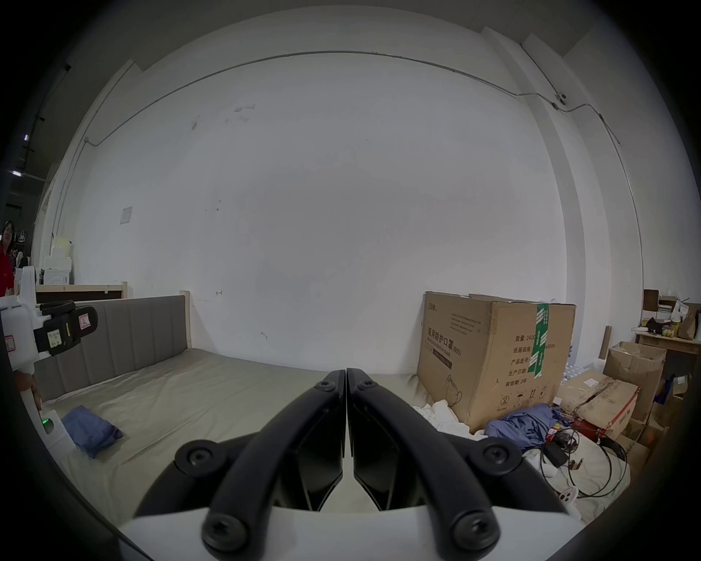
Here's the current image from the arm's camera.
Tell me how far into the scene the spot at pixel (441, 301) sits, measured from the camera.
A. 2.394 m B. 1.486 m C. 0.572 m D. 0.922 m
D. 0.922 m
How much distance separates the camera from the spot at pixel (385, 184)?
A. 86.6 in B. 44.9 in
B. 44.9 in
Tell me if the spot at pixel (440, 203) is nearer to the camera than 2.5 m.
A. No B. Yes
B. Yes
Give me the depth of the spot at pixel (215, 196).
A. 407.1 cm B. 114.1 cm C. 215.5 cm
B. 114.1 cm
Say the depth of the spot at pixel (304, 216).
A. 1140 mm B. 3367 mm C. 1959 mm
A. 1140 mm
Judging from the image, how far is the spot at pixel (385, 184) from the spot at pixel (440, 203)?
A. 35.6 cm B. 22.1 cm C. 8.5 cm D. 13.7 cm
A. 35.6 cm
